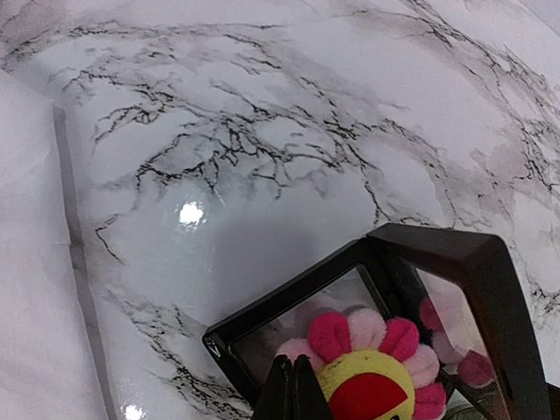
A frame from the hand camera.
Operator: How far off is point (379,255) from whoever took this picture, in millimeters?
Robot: 110mm
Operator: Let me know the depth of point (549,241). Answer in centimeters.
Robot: 14cm
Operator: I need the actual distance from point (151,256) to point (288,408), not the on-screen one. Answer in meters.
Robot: 0.07m
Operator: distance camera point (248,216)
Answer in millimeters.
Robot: 117mm
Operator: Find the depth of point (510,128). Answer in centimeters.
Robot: 15cm
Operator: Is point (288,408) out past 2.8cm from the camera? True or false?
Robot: true
